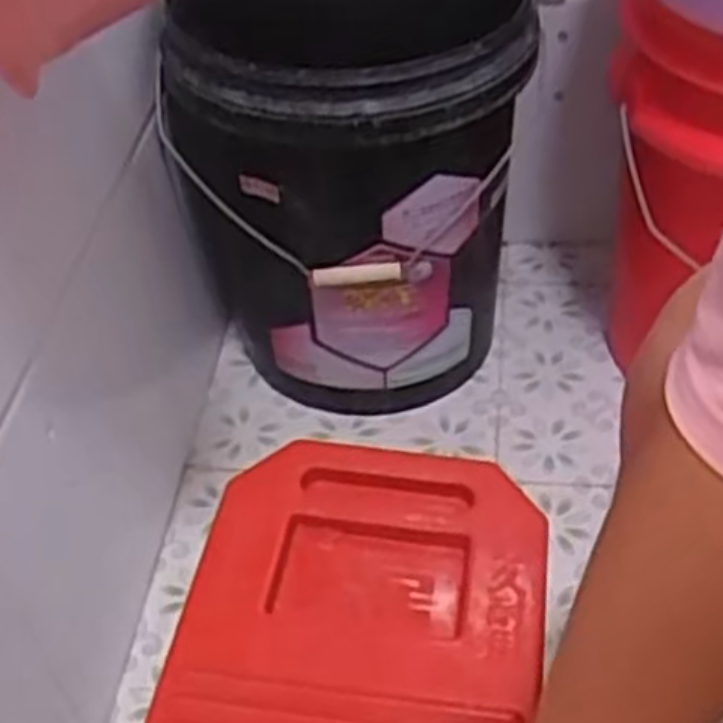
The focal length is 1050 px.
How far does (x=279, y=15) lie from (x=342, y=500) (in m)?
0.59

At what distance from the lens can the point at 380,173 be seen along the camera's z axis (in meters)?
0.87

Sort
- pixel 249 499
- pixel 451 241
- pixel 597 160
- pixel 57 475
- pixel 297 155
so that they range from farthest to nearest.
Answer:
pixel 597 160
pixel 451 241
pixel 297 155
pixel 57 475
pixel 249 499

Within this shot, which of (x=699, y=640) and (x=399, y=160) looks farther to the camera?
(x=399, y=160)

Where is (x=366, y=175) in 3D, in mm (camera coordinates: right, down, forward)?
(5, -151, 878)

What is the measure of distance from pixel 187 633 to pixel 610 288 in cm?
80.5

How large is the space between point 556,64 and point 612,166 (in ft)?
0.58

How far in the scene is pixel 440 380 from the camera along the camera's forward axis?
1068mm

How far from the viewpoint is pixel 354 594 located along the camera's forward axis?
0.59m

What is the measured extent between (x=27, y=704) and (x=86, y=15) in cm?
47.4

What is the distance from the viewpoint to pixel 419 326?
1006 millimetres

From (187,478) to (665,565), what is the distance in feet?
2.39

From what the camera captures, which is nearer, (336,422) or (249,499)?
(249,499)

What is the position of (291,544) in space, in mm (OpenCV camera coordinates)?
(-42, 109, 615)

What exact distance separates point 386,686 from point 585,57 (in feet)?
2.63

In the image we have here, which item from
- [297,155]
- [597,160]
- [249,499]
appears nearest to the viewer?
[249,499]

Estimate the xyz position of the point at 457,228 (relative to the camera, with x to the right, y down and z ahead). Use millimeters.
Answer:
(85, -117, 947)

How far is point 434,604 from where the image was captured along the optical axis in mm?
582

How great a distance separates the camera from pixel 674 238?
2.951 feet

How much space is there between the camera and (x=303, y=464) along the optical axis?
25.89 inches

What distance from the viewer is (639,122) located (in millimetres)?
891

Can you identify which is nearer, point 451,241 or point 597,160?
point 451,241

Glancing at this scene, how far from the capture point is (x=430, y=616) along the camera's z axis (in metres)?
0.58
